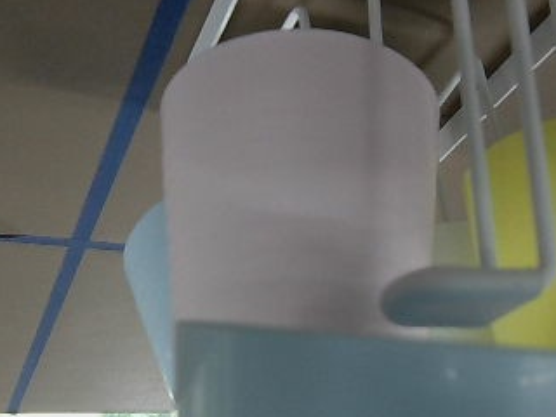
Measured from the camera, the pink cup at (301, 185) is 18 cm away.
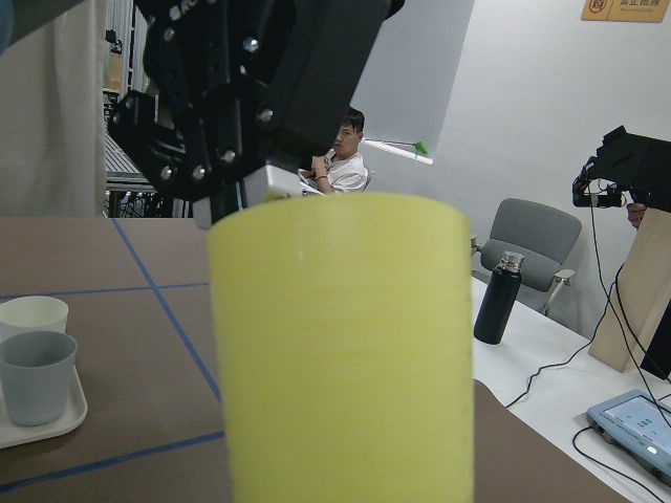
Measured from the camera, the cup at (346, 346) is 13 cm away.
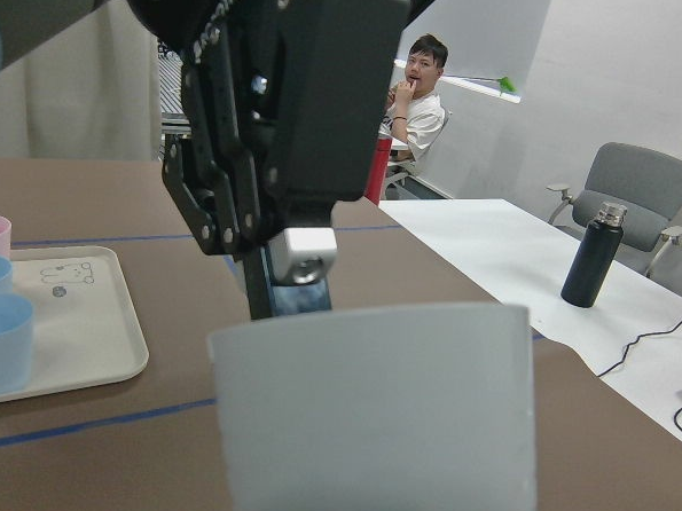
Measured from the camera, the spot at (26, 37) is 25 cm away.
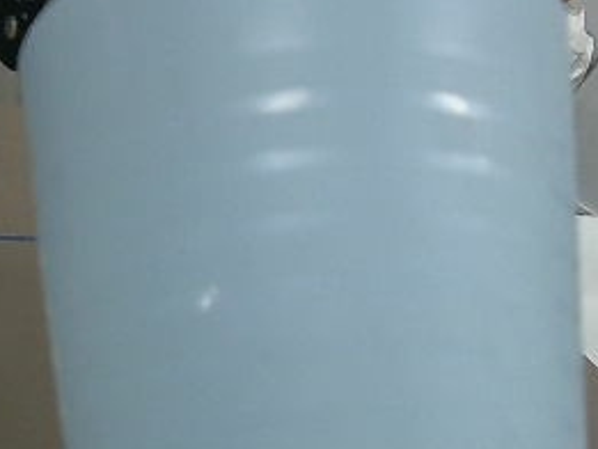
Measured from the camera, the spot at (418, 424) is 12 cm away.
